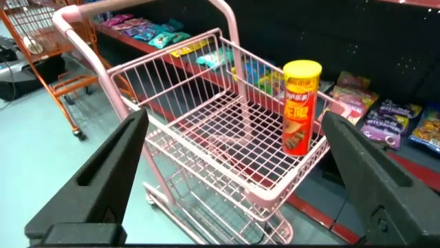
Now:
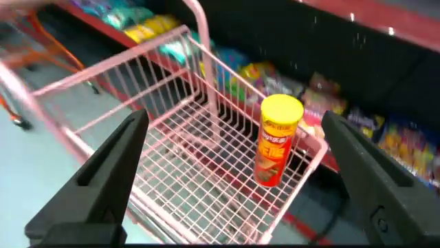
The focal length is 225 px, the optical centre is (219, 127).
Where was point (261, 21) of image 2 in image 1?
[285, 28]
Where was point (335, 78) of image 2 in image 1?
[363, 74]
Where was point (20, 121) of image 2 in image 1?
[78, 132]
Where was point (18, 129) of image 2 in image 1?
[76, 139]
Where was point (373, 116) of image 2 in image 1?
[409, 105]
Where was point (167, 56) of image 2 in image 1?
[202, 66]
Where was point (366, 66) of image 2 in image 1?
[393, 57]
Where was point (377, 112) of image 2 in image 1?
[413, 102]
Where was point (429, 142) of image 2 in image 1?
out of view
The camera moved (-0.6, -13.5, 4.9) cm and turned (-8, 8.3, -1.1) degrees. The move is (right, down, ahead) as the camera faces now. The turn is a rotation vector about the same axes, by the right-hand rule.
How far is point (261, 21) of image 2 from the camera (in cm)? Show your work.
Same point in image 1: (285, 28)
Lens distortion: small
Without the rotation = (285, 28) rotated by (8, -8.3, 1.1) degrees = (257, -7)
Shift in y = -7 − 21 = -28 px
Pixels from centre = -7 − 127 = -134 px
Depth = (focal length × move down − pixels from centre × move ahead) ÷ shift = (225 × (-13.5) − (-134) × 4.9) ÷ (-28) = (-3037.5 − (-656.6)) ÷ (-28) = -2380.9 ÷ (-28) = 85.0 cm
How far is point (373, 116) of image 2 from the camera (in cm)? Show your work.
Same point in image 1: (409, 105)
Lens distortion: small
Without the rotation = (409, 105) rotated by (8, -8.3, 1.1) degrees = (363, 80)
Shift in y = 80 − 116 = -36 px
Pixels from centre = 80 − 127 = -47 px
Depth = (focal length × move down − pixels from centre × move ahead) ÷ shift = (225 × (-13.5) − (-47) × 4.9) ÷ (-36) = (-3037.5 − (-230.3)) ÷ (-36) = -2807.2 ÷ (-36) = 78.0 cm
